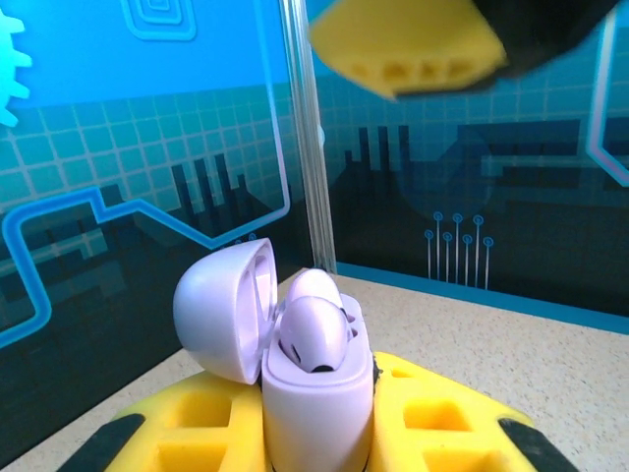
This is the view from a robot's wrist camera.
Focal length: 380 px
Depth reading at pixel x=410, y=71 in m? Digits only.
0.130

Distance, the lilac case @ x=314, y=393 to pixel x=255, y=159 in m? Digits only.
0.702

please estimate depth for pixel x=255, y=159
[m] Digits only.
0.731

